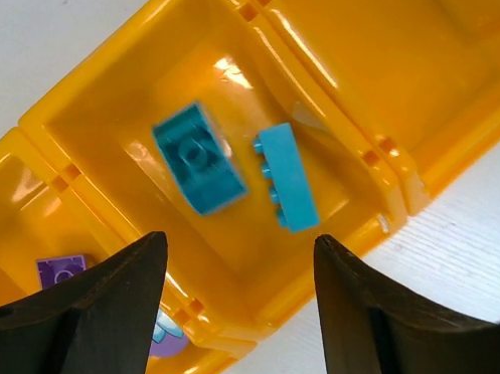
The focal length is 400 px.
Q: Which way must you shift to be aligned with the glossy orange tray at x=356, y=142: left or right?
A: right
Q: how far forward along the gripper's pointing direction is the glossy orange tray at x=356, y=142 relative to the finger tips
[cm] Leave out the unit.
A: 5.6
